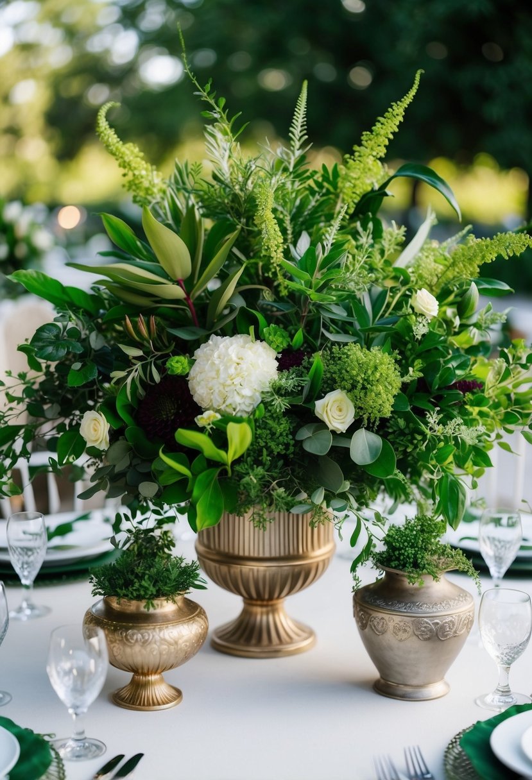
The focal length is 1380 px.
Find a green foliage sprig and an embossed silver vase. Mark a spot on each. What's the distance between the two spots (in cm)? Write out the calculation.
Green foliage sprig: pixel (147, 569), depth ≈ 180.7 cm
Embossed silver vase: pixel (412, 632), depth ≈ 177.8 cm
Difference across the image ≈ 35.3 cm
Depth difference = 180.7 - 177.8 = 2.9 cm
Total distance = sqrt(difference across the image^2 + depth difference^2) = sqrt(35.3^2 + 2.9^2) = 35.4 cm
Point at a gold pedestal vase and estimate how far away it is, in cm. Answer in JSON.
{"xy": [264, 580], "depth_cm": 194.7}
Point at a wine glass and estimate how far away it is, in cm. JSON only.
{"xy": [77, 682], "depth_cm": 162.0}
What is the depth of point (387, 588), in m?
1.817
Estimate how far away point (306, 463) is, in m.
1.821
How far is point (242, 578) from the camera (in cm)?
195.0
